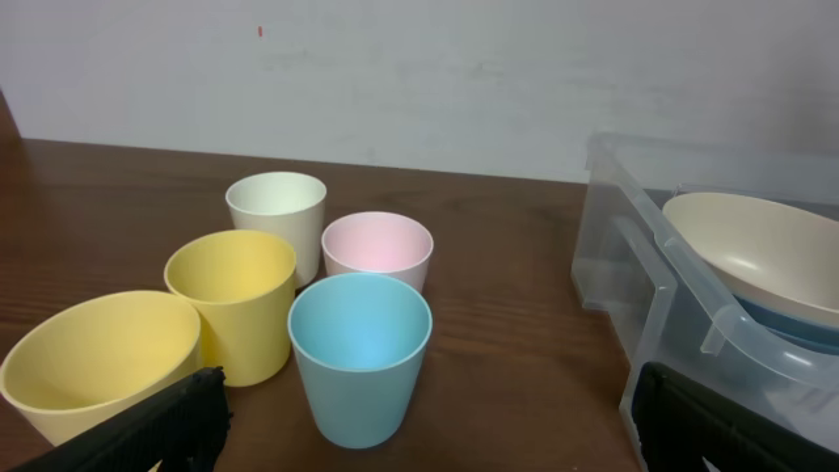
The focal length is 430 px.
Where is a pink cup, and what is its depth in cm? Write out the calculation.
Position in the image: (374, 241)
Opposite edges: (323, 237), (429, 256)
Size in the image = √((429 - 323)² + (256 - 237)²) = 108 px
Physical size ≈ 7.6 cm
Depth = focal length × physical size / size in the image = 430 × 7.6 / 108 = 30.3 cm
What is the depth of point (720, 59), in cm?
52.6
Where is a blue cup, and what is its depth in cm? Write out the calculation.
Position in the image: (359, 316)
Opposite edges: (325, 437), (374, 274)
Size in the image = √((374 - 325)² + (437 - 274)²) = 170 px
Physical size ≈ 10.0 cm
Depth = focal length × physical size / size in the image = 430 × 10.0 / 170 = 25.3 cm
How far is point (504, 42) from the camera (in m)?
0.523
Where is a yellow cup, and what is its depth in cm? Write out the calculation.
Position in the image: (228, 270)
Opposite edges: (213, 234), (280, 367)
Size in the image = √((280 - 213)² + (367 - 234)²) = 149 px
Physical size ≈ 10.1 cm
Depth = focal length × physical size / size in the image = 430 × 10.1 / 149 = 29.1 cm
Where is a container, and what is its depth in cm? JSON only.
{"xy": [674, 312], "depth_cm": 23.8}
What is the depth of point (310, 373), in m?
0.210
